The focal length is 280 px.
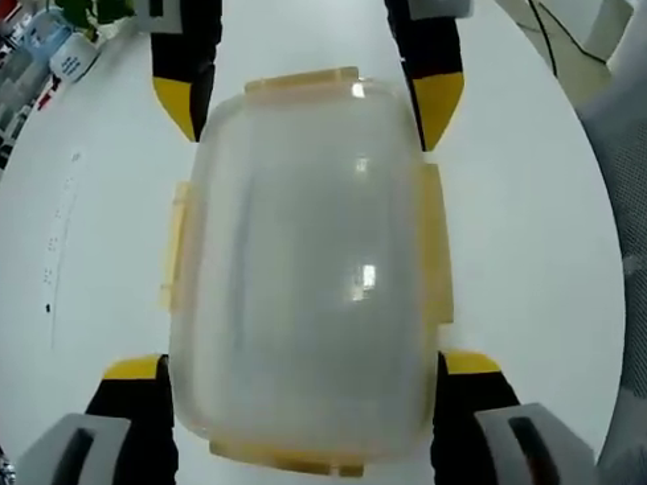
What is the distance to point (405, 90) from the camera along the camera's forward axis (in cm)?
19.9

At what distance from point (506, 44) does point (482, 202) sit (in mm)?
217

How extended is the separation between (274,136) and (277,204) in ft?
0.176

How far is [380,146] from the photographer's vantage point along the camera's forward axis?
183mm

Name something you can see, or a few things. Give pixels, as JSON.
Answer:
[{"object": "clear box", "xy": [302, 280]}]

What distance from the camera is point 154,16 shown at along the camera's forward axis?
0.235ft

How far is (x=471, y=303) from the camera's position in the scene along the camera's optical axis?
6.06 inches

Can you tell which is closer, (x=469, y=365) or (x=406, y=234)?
(x=469, y=365)

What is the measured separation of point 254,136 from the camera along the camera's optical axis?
0.198m

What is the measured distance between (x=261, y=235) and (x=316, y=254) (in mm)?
39

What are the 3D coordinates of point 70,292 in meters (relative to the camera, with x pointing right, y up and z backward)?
(-0.265, -0.059, -0.203)

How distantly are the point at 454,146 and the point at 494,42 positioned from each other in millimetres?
174

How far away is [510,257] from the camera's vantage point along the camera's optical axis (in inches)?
6.14

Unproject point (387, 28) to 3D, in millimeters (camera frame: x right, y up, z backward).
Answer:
(72, 222, -225)

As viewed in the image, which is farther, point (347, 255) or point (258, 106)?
point (258, 106)

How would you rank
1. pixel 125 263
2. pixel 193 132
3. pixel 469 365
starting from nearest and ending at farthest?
pixel 469 365 < pixel 193 132 < pixel 125 263

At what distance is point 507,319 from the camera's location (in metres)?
0.147

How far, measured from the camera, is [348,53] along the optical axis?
0.723 feet
